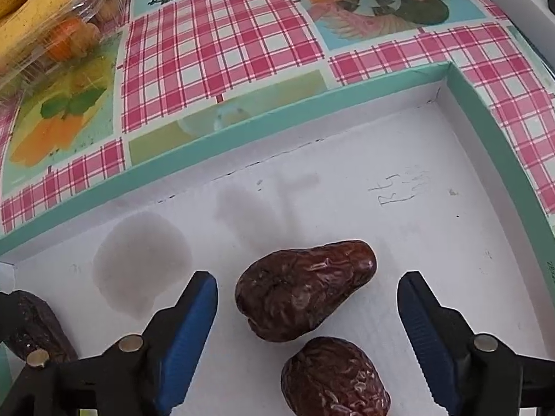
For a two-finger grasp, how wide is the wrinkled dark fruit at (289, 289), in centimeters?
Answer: Somewhere near 3 cm.
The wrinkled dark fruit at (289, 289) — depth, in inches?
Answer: Estimated at 4 in.
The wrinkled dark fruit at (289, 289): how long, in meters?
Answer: That's around 0.05 m.
